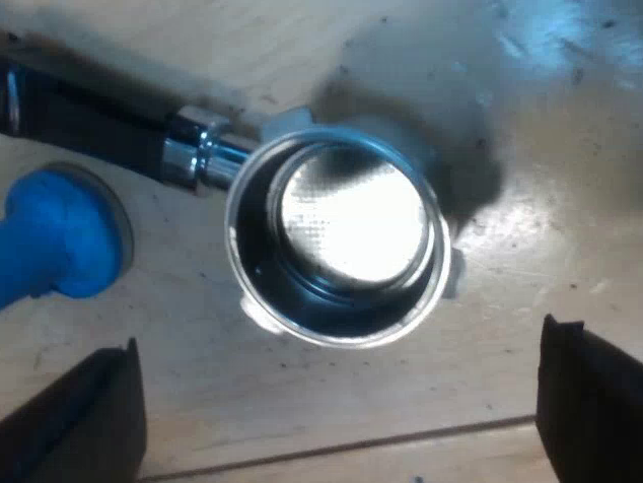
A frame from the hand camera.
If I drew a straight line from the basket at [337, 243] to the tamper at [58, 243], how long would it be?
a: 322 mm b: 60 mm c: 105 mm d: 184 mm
c: 105 mm
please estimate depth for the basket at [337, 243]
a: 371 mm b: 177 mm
b: 177 mm
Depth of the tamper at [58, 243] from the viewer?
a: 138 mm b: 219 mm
b: 219 mm
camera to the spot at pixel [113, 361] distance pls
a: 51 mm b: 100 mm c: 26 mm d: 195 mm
b: 100 mm
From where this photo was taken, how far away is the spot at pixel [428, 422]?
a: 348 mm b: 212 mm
b: 212 mm
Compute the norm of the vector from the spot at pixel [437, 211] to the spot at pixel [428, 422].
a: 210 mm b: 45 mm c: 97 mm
c: 97 mm
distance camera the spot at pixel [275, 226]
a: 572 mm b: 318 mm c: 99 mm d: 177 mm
d: 177 mm
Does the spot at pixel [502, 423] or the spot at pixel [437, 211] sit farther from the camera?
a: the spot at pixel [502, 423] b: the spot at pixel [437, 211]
a: the spot at pixel [502, 423]
